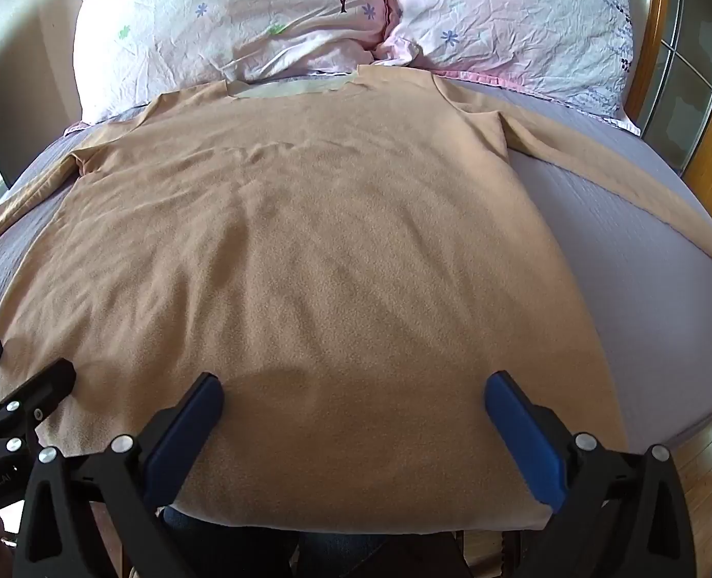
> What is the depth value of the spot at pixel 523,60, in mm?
341 mm.
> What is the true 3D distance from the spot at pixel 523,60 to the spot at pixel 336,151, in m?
0.39 m.
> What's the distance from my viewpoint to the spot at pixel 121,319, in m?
0.13 m.
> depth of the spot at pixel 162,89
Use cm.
35 cm.
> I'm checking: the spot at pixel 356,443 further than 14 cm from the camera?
No.
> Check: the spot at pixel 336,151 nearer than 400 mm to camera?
Yes.
